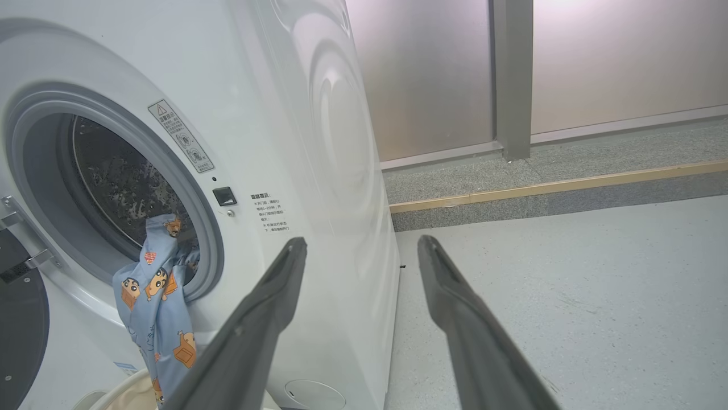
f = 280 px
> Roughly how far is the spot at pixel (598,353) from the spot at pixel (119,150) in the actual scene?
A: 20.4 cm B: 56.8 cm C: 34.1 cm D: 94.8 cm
D
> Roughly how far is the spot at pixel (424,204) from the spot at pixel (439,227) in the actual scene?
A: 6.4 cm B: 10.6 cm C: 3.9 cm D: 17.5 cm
B
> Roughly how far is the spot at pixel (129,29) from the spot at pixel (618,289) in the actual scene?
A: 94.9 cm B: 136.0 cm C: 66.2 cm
A
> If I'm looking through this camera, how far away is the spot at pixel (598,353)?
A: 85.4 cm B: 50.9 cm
B
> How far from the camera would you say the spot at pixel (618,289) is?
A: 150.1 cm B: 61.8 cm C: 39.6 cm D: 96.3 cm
B
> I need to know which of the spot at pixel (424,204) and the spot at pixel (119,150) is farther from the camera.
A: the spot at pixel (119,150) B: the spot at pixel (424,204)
B
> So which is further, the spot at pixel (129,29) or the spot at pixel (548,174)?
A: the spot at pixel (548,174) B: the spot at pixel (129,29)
A
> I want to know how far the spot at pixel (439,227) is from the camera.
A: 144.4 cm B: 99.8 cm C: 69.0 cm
B
